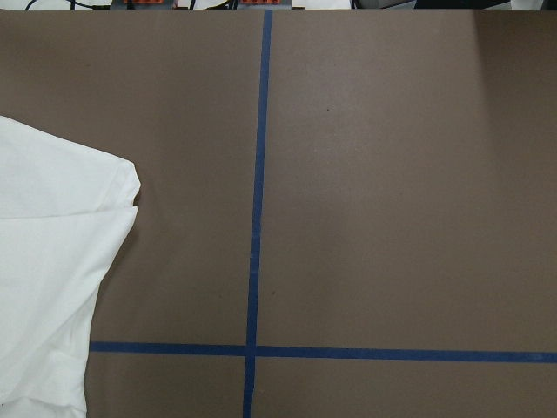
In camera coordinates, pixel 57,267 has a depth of 42.0 cm.
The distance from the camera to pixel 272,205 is 43.7 cm.
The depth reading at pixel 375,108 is 46.2 cm.
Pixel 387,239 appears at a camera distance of 42.4 cm.
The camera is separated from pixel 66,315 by 38.6 cm.
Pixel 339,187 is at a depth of 44.0 cm.
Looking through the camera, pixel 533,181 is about 43.5 cm away.
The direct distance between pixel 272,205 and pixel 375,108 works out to 16.4 cm.
